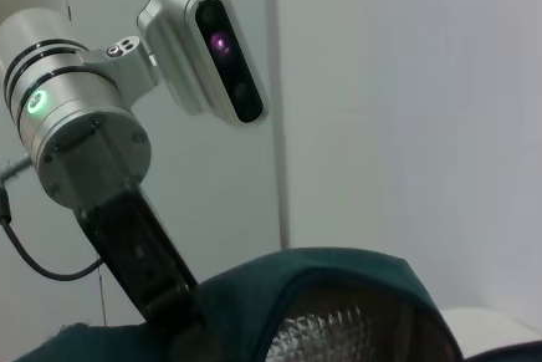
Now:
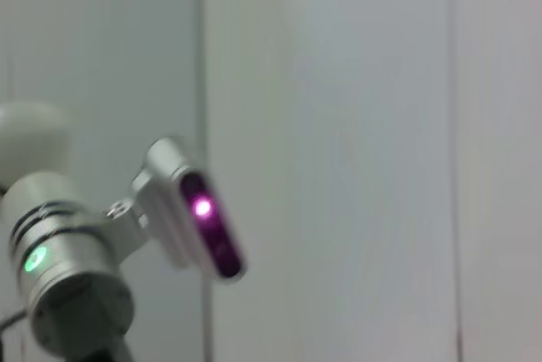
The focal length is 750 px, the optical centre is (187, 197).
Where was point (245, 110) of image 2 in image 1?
out of view
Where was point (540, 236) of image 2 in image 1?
out of view
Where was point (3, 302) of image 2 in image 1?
hidden
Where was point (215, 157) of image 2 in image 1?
[282, 14]
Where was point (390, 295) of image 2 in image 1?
[484, 150]
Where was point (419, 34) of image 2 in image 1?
out of view
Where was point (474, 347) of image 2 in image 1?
out of view
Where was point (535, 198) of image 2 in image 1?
out of view
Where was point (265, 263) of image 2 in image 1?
[338, 126]
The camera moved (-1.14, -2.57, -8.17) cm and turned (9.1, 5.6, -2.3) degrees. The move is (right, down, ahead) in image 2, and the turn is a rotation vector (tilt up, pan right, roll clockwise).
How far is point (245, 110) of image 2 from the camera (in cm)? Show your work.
In image 1: out of view, so can't triangulate
Depth ≈ 132.0 cm
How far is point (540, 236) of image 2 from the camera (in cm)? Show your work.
In image 1: out of view, so can't triangulate
Depth ≈ 63.2 cm
